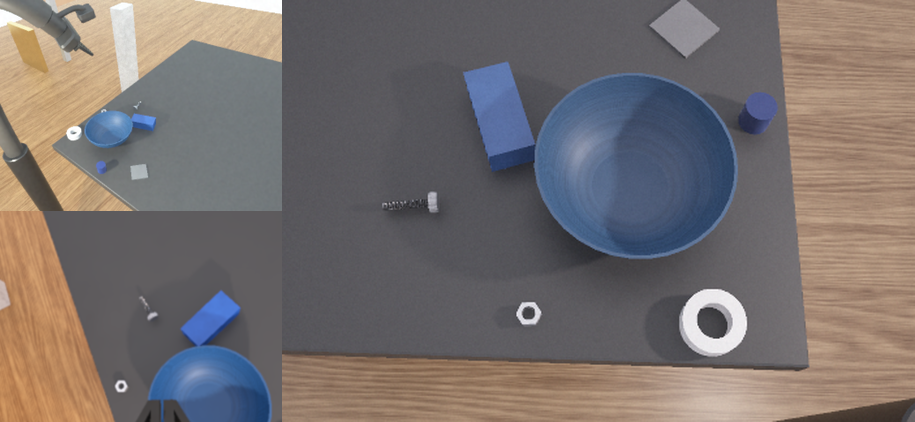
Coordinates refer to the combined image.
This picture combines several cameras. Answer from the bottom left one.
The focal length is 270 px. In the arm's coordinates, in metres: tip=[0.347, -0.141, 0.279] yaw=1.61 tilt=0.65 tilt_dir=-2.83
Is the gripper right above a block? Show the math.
Block: at (210, 319)
Where the gripper would land, going straight down: (204, 406)
Error right in the image ~ 0.019 m
Error up in the image ~ 0.141 m
Image right, in the arm's axes = (cos(yaw), sin(yaw)) = (cos(1.61), sin(1.61)) = (-0.039, 0.999)
Image up, in the arm's axes = (-sin(yaw), cos(yaw)) = (-0.999, -0.039)
Move = error right * image right + error up * image up = 0.019 * (-0.039, 0.999) + 0.141 * (-0.999, -0.039) = (-0.142, 0.013) m
Goal = tip + move = (0.347, -0.141) + (-0.142, 0.013) = (0.205, -0.128) m
Length of the move = sqrt((-0.142)**2 + 0.013**2) = 0.143 m
Lined up (within 0.02 m)? 0.143 >= 0.02, so no
